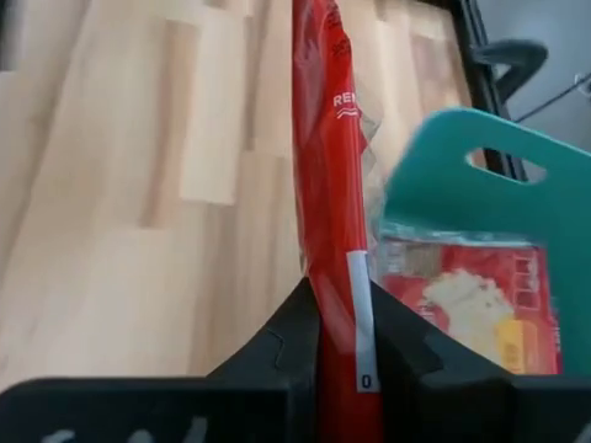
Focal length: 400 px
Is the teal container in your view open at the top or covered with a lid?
The teal container is open at the top, with no lid on it.
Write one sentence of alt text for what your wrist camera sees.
A robot gripper holds a shiny red packet over a light wooden surface, beside a teal container with another red packet in it.
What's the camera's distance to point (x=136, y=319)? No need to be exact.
It's about 25 cm away.
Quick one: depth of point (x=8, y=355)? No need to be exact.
Maybe 22 cm.
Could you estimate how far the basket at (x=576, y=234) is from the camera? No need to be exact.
Depth: 28 cm.
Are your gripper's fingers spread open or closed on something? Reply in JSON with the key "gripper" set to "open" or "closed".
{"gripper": "closed"}
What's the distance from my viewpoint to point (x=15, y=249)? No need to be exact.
Roughly 25 cm.
